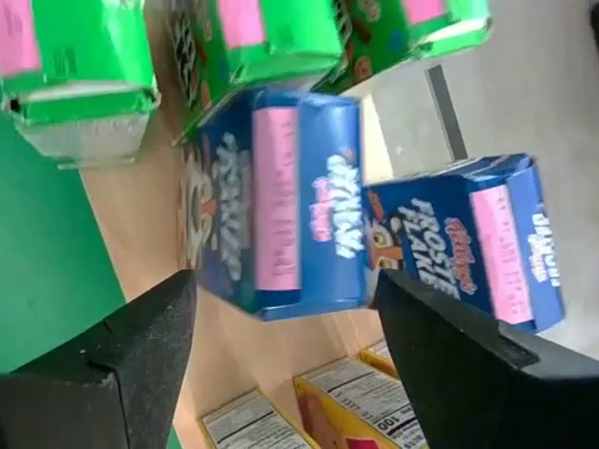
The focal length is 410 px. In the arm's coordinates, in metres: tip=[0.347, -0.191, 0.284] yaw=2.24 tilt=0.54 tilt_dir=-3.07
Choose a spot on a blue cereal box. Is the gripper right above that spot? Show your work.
Blue cereal box: pixel (276, 250)
Going straight down, the gripper lands at: (280, 288)
Offset right in the image ≈ 0.000 m
Offset up in the image ≈ 0.011 m
Image right, in the arm's axes = (cos(yaw), sin(yaw)) = (cos(2.24), sin(2.24)) = (-0.620, 0.784)
Image up, in the arm's axes = (-sin(yaw), cos(yaw)) = (-0.784, -0.620)
Move = offset right · image right + offset up · image up = 0.000 · (-0.620, 0.784) + 0.011 · (-0.784, -0.620) = (-0.009, -0.007) m
Goal = tip + move = (0.347, -0.191) + (-0.009, -0.007) = (0.338, -0.198) m
Length of the move = √((-0.009)² + (-0.007)²) = 0.011 m
Lined up (within 0.02 m)? 0.011 < 0.02, so yes
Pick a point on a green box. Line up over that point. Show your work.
Green box: pixel (248, 43)
Going straight down, the gripper lands at: (280, 288)
Offset right in the image ≈ -0.010 m
Offset up in the image ≈ 0.073 m
Image right, in the arm's axes = (cos(yaw), sin(yaw)) = (cos(2.24), sin(2.24)) = (-0.620, 0.784)
Image up, in the arm's axes = (-sin(yaw), cos(yaw)) = (-0.784, -0.620)
Move = offset right · image right + offset up · image up = -0.010 · (-0.620, 0.784) + 0.073 · (-0.784, -0.620) = (-0.051, -0.053) m
Goal = tip + move = (0.347, -0.191) + (-0.051, -0.053) = (0.296, -0.244) m
Length of the move = √((-0.051)² + (-0.053)²) = 0.074 m
Already lined up (within 0.02 m)? 0.074 ≥ 0.02, so no
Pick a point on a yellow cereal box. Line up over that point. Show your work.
Yellow cereal box: pixel (376, 356)
Going straight down, the gripper lands at: (280, 288)
Offset right in the image ≈ 0.113 m
Offset up in the image ≈ -0.055 m
Image right, in the arm's axes = (cos(yaw), sin(yaw)) = (cos(2.24), sin(2.24)) = (-0.620, 0.784)
Image up, in the arm's axes = (-sin(yaw), cos(yaw)) = (-0.784, -0.620)
Move = offset right · image right + offset up · image up = 0.113 · (-0.620, 0.784) + (-0.055) · (-0.784, -0.620) = (-0.027, 0.123) m
Goal = tip + move = (0.347, -0.191) + (-0.027, 0.123) = (0.320, -0.068) m
Length of the move = √((-0.027)² + 0.123²) = 0.126 m
Already lined up (within 0.02 m)? 0.126 ≥ 0.02, so no
